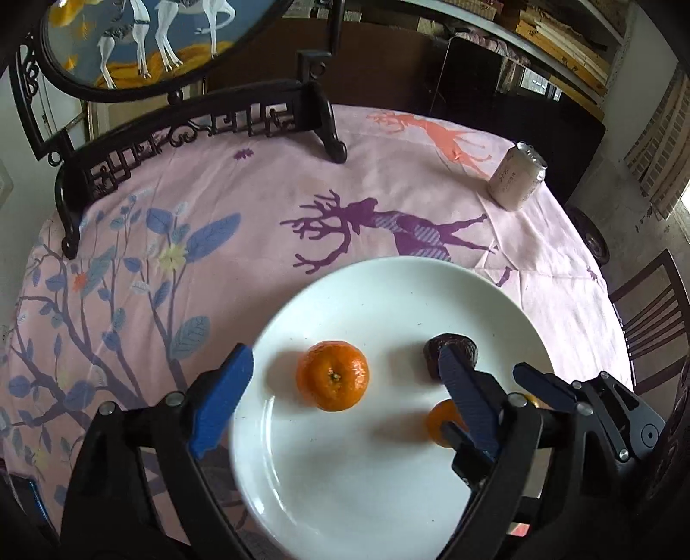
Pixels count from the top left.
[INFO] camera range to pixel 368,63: 0.706 metres
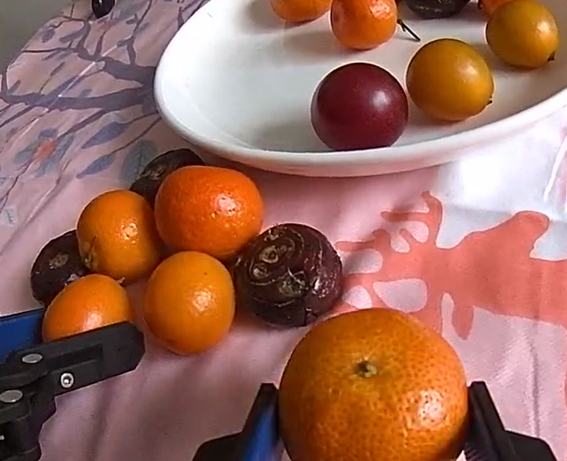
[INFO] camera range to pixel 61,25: 0.558 metres
